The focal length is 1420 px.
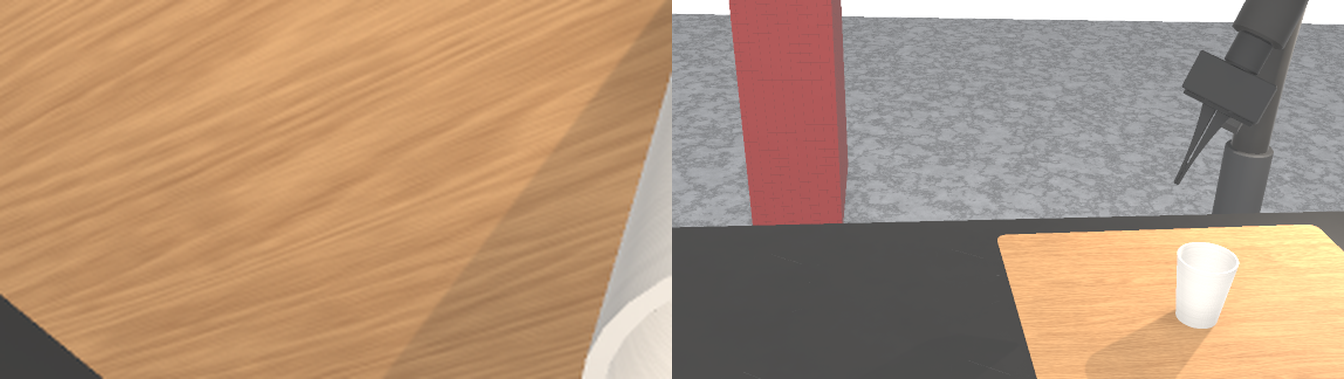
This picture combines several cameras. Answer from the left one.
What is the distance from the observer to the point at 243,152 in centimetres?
31.0

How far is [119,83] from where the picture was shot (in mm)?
302

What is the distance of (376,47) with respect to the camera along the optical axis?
27.8 cm

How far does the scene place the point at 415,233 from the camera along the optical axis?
316 millimetres

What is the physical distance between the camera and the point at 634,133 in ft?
0.91

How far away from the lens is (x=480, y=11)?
265 mm

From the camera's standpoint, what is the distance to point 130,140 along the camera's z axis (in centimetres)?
31.5
